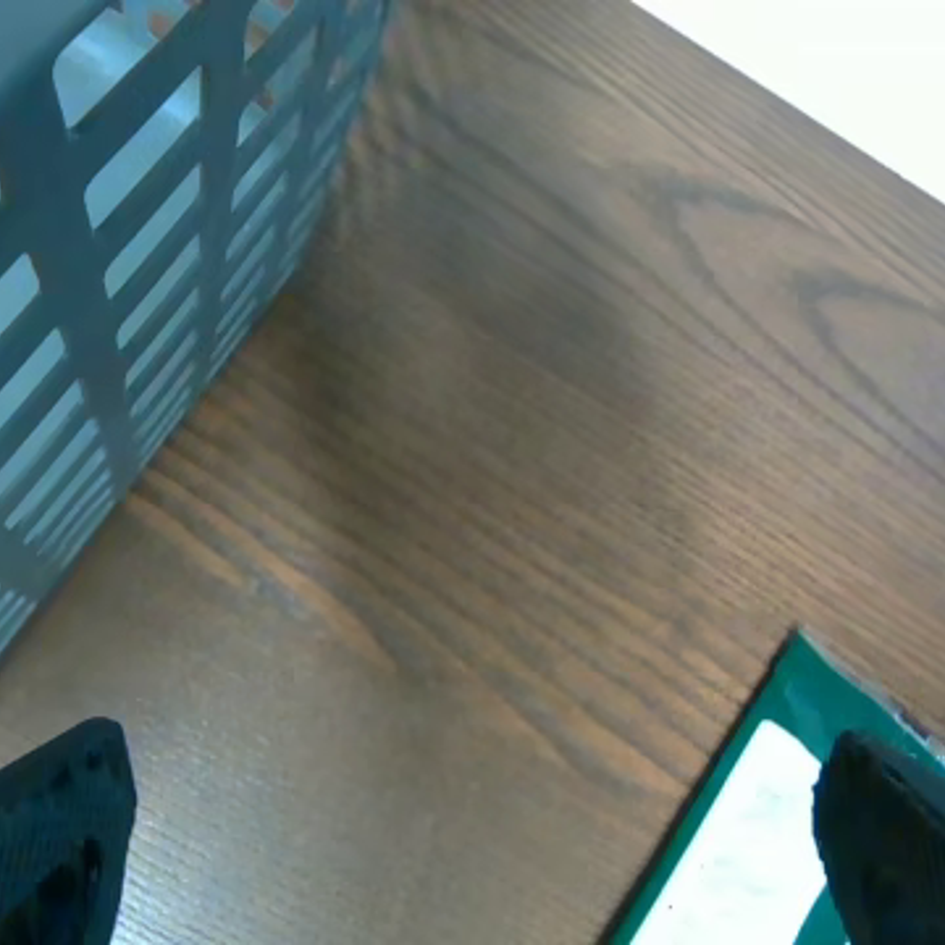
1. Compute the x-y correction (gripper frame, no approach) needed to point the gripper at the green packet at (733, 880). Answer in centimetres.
10.1 centimetres right, 20.7 centimetres down
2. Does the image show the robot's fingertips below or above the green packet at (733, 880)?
above
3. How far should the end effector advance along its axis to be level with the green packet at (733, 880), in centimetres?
15.0 centimetres
